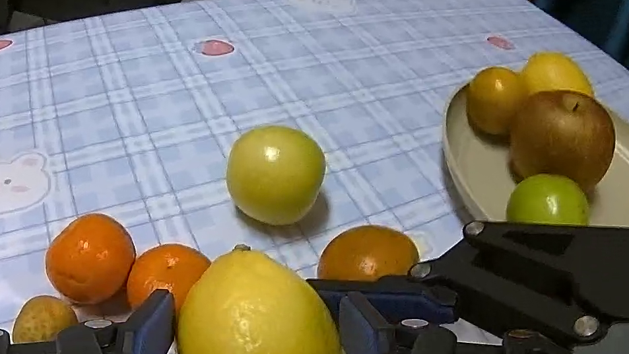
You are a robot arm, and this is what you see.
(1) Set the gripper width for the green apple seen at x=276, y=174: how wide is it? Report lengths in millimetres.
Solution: The green apple seen at x=276, y=174: about 42 mm.
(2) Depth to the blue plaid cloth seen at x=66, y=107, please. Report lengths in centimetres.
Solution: Somewhere near 28.3 cm.
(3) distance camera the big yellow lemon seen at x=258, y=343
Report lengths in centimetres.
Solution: Estimated at 12.6 cm.
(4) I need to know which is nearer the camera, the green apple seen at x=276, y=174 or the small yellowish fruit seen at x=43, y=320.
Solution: The small yellowish fruit is nearer.
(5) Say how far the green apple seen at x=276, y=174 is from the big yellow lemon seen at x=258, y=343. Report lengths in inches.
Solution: Looks like 3.5 in.
